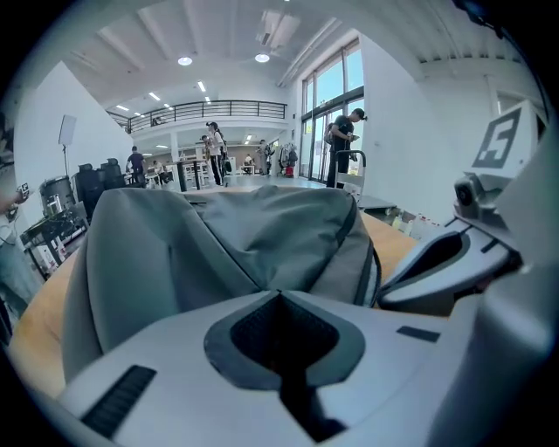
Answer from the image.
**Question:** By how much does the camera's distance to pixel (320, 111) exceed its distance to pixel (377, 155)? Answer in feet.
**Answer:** Around 4.6 feet, I think.

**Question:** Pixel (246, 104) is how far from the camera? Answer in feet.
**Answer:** 14.2 feet.

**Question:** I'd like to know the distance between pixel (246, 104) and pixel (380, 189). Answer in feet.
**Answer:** Best guess: 19.4 feet.

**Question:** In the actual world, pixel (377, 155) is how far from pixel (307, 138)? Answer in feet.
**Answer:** Around 11.2 feet, point to point.

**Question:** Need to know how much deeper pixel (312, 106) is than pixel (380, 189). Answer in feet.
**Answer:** By about 5.5 feet.

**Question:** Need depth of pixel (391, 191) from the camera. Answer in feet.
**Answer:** About 6.4 feet from the camera.

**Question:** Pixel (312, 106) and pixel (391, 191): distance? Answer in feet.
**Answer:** ~14.2 feet

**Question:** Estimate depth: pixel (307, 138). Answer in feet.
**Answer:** Looks like 15.1 feet.

